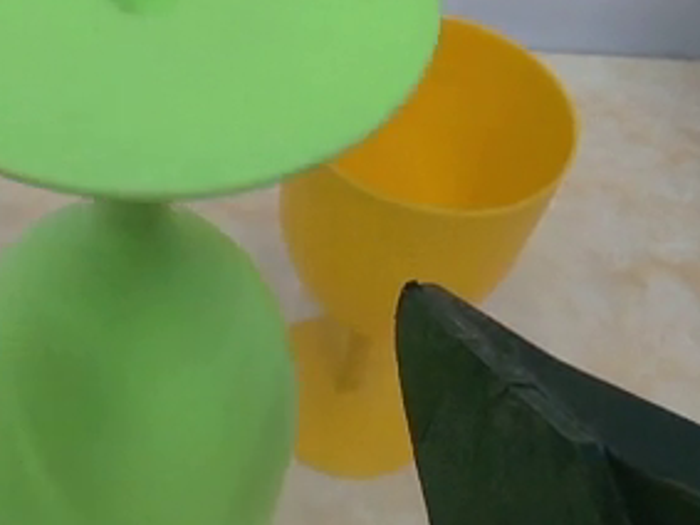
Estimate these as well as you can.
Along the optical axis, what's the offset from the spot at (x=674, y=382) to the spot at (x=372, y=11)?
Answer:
Approximately -336 mm
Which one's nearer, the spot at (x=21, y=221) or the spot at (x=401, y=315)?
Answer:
The spot at (x=401, y=315)
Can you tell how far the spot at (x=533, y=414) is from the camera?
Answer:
Approximately 103 mm
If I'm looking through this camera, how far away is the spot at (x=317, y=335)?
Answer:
Approximately 423 mm
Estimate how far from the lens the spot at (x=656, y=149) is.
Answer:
Approximately 536 mm
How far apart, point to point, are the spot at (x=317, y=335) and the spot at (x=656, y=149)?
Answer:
Approximately 226 mm
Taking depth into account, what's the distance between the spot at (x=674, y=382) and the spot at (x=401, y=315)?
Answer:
Approximately 319 mm
